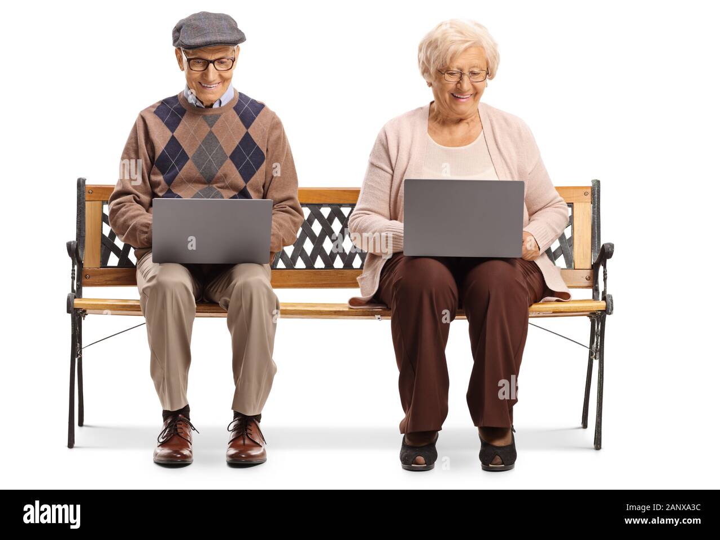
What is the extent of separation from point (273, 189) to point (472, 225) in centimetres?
88

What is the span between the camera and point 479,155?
4.32 metres

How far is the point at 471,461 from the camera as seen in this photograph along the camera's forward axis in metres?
4.08

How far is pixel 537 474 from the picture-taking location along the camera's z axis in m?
3.94

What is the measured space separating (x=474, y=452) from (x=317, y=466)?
0.60 metres

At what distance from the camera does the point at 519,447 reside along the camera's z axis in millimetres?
4292

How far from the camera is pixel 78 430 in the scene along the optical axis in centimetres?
455

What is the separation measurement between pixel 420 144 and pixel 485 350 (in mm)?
888

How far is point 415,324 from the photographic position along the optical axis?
3927 mm

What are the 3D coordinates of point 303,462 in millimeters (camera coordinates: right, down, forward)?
(-203, 693, 4067)

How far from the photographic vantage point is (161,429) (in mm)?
4415

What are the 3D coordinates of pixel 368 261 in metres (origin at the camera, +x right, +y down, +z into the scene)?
(0.03, -0.03, 4.32)

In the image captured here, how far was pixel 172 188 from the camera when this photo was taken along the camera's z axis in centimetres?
435

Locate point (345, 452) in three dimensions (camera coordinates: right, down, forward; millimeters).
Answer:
(-53, 680, 4203)

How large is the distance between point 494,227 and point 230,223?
3.09 ft

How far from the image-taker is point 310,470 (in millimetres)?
3963

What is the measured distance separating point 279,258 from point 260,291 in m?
0.79

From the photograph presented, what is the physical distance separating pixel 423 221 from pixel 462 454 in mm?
895
